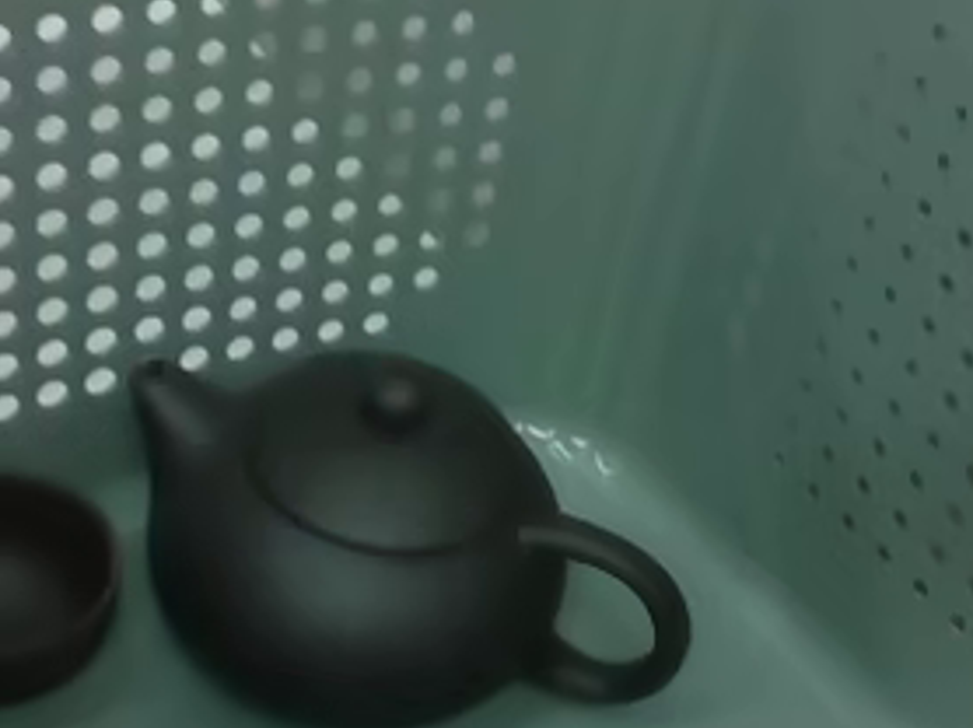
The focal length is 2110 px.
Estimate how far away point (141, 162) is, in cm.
39.9
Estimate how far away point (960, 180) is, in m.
0.383
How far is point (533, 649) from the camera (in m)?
0.405
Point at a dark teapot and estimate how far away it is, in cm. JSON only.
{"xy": [372, 558], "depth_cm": 37.9}
